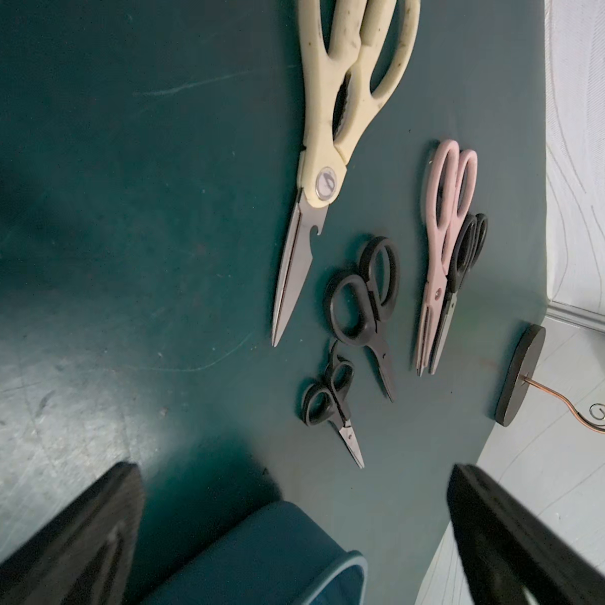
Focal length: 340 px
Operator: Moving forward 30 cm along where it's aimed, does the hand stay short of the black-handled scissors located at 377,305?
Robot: no
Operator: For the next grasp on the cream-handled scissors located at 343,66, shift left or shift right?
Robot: right
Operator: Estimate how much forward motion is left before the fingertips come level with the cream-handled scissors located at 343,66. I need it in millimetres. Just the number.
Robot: 122
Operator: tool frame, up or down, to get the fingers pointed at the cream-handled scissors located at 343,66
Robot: up
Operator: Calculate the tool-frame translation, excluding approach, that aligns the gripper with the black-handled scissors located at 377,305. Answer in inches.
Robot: 2.2 to the right, 1.0 down
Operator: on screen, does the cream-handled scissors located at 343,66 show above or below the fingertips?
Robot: above
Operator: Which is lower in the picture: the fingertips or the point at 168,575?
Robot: the point at 168,575
